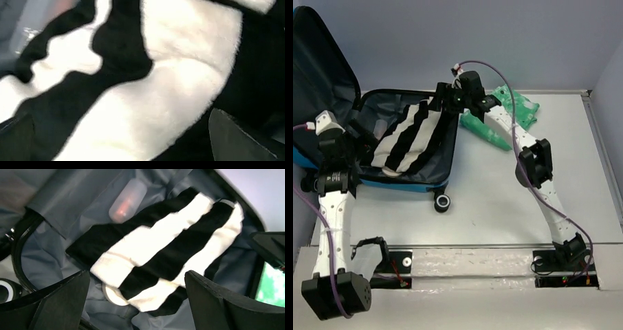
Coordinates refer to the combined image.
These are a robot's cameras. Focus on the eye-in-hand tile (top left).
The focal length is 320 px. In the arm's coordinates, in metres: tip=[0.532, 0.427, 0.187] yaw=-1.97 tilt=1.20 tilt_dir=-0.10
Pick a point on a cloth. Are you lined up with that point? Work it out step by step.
Cloth: at (147, 88)
Going straight down, the gripper lands at: (177, 121)
Offset right in the picture ≈ -0.018 m
Offset up in the picture ≈ 0.022 m
Picture right, in the arm's axes = (cos(yaw), sin(yaw)) = (cos(-1.97), sin(-1.97)) = (-0.389, -0.921)
Picture up, in the arm's axes = (-sin(yaw), cos(yaw)) = (0.921, -0.389)
Move = offset right × picture right + offset up × picture up = -0.018 × (-0.389, -0.921) + 0.022 × (0.921, -0.389) = (0.027, 0.008) m
Goal = tip + move = (0.532, 0.427) + (0.027, 0.008) = (0.559, 0.435) m
Distance to move = √(0.027² + 0.008²) = 0.028 m
Lined up (within 0.02 m)? 0.028 ≥ 0.02, so no
